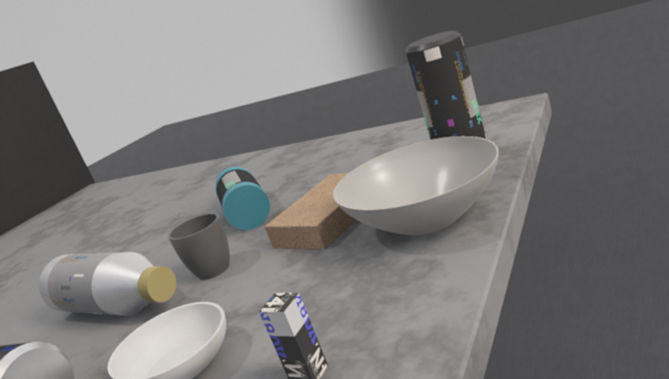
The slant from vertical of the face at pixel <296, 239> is 0 deg.
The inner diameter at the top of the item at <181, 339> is 80mm.
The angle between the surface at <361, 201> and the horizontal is 47 deg.
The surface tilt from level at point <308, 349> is 90 deg.
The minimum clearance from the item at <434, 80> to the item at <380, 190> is 11mm.
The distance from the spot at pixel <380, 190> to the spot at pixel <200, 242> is 171mm.
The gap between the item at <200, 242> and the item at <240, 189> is 46mm.
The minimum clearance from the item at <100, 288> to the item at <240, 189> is 100mm.
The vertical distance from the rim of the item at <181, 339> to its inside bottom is 22mm.
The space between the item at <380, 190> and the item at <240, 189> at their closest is 120mm.
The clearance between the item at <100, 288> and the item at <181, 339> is 40mm.
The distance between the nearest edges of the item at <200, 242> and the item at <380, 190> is 114mm.
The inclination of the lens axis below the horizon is 19 deg.
